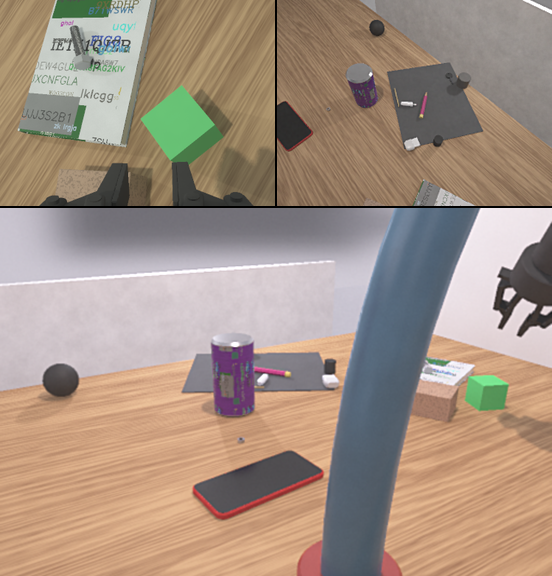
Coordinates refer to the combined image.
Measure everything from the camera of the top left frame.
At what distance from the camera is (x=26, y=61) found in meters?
0.411

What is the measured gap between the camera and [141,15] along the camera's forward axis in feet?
1.145

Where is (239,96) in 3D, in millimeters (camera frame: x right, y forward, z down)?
(92, 297, -6)

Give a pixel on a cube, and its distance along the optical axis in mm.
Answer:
(181,127), 262 mm

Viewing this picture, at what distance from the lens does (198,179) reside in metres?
0.288

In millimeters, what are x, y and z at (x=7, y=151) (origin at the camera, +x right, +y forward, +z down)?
(-143, 380, 53)

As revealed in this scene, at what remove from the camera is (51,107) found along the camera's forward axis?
1.173 feet

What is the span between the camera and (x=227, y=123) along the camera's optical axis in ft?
0.961

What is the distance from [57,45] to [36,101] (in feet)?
0.219

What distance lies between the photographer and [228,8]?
328 millimetres

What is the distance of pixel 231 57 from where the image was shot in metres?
0.311

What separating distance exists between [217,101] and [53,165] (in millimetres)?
179

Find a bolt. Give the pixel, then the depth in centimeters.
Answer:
(79, 49), 35.2 centimeters

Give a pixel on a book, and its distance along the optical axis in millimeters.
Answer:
(111, 54), 349 millimeters

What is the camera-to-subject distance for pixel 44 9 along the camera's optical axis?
428 millimetres
